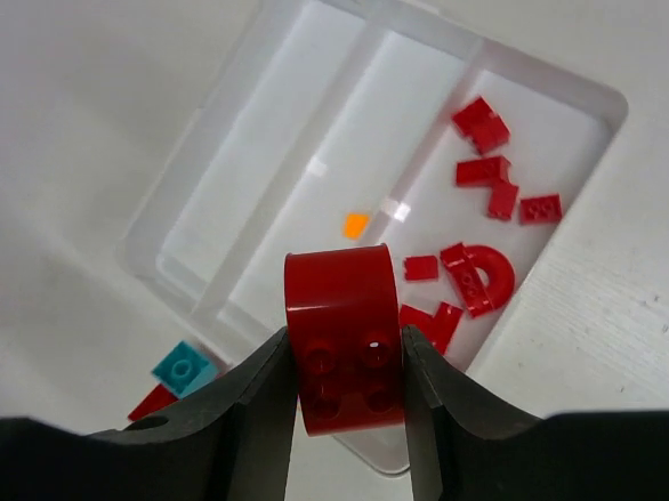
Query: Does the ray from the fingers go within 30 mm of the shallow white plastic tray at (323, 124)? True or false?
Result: False.
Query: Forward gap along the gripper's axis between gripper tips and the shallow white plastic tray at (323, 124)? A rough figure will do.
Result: About 23 cm.
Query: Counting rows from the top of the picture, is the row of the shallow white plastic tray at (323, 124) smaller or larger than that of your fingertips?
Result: Smaller.
